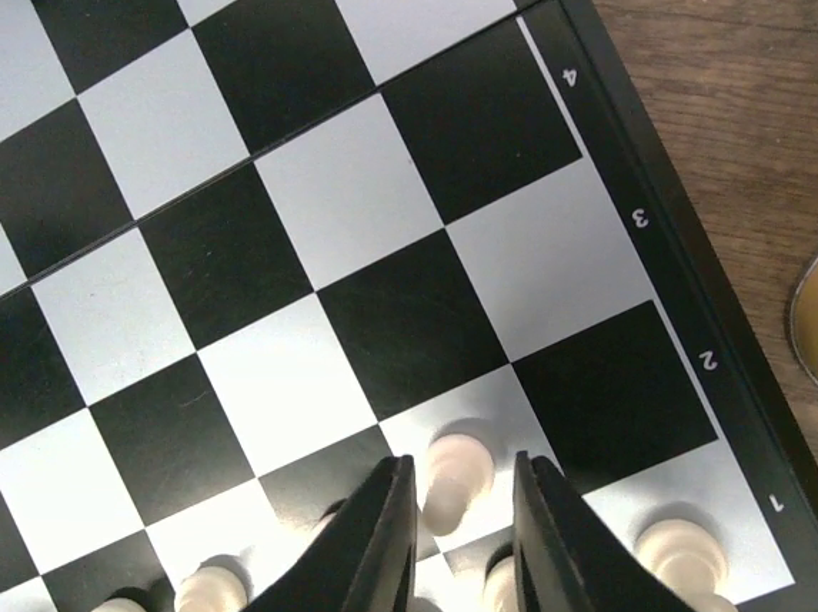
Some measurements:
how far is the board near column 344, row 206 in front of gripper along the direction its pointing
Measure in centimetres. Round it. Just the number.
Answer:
4
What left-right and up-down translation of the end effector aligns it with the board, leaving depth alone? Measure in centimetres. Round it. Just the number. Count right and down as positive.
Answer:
(-3, -4)
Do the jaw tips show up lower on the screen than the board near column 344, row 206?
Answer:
yes
